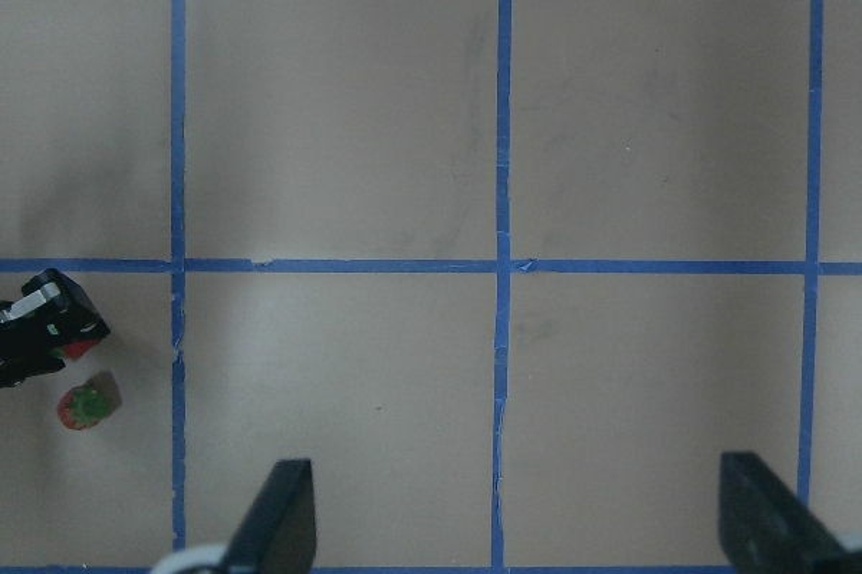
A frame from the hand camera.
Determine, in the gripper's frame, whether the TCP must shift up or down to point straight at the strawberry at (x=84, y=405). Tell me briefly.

Move the gripper down.

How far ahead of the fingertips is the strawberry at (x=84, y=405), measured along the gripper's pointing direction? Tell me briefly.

About 30.4 cm, forward only.

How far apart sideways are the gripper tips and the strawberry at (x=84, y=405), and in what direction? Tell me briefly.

Something like 28.5 cm to the left.

